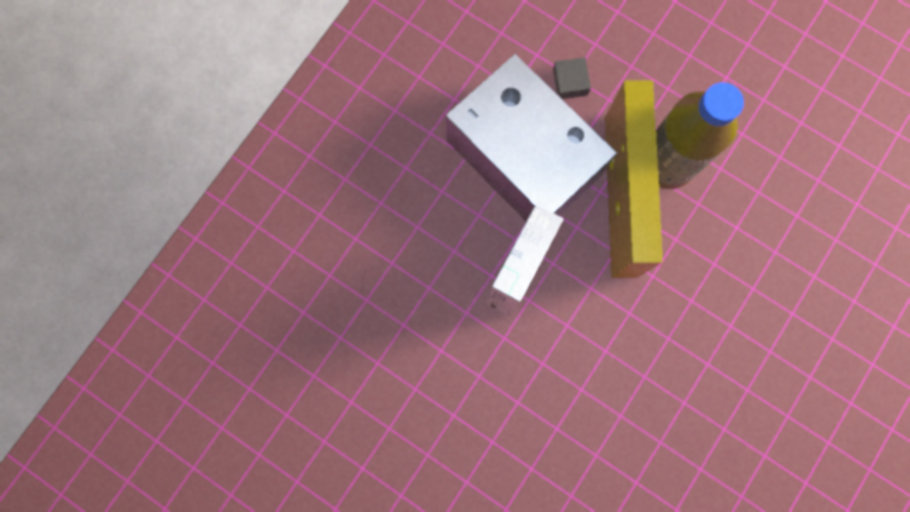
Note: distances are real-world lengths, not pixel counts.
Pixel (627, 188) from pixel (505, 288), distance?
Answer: 14 cm
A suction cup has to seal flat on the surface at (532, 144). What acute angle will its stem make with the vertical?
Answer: 0 deg
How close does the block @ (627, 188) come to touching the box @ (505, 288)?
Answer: 6 cm
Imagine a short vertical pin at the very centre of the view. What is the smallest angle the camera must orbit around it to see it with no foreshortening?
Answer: 80 deg
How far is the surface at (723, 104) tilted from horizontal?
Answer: 0 deg
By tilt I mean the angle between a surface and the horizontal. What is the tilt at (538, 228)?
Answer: 0 deg
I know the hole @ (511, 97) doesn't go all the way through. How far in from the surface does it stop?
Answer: 3 cm
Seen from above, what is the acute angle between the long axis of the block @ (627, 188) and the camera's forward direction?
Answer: 0 deg
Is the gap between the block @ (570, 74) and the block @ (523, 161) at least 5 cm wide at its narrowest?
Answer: Nope
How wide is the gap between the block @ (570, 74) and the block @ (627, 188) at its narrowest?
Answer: 3 cm
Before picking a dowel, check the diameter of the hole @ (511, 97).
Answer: 2 cm
